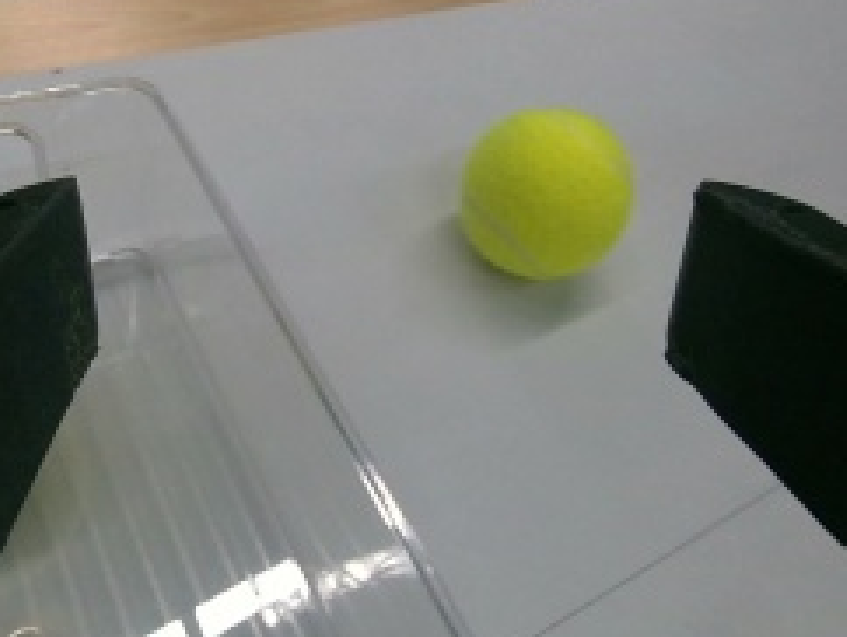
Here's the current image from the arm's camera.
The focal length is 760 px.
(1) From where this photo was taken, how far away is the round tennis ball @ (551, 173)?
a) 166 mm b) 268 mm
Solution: b
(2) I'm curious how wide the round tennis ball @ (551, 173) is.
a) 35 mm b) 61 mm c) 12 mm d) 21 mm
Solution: b
